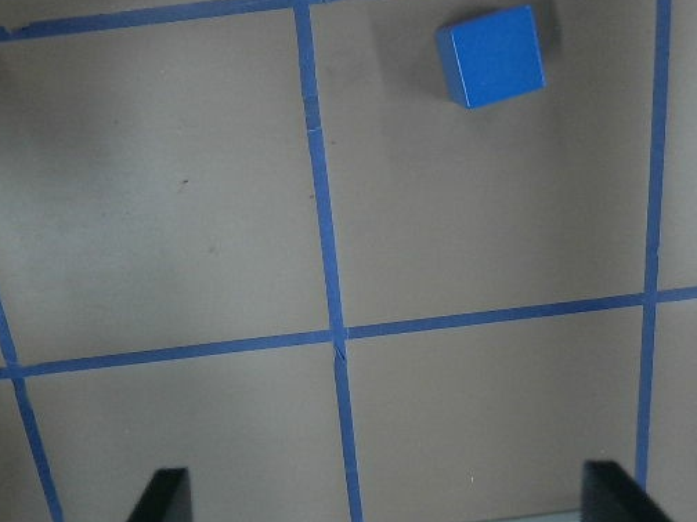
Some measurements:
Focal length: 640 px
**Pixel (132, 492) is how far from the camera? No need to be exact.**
Pixel (132, 492) sits 52 cm from the camera.

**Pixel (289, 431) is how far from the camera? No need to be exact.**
Pixel (289, 431) sits 51 cm from the camera.

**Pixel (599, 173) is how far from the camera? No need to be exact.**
Pixel (599, 173) sits 46 cm from the camera.

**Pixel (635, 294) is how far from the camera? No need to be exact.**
Pixel (635, 294) sits 49 cm from the camera.

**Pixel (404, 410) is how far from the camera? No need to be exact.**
Pixel (404, 410) sits 51 cm from the camera.

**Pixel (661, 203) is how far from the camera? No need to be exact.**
Pixel (661, 203) sits 47 cm from the camera.

